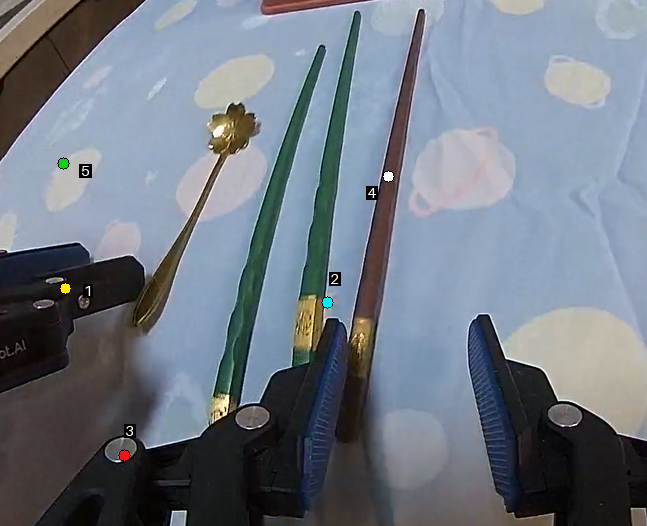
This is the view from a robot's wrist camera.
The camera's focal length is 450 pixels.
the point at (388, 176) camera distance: 7 inches
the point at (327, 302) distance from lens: 6 inches
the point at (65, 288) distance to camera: 5 inches
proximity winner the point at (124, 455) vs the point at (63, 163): the point at (124, 455)
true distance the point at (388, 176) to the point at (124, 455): 6 inches
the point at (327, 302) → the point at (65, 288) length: 4 inches
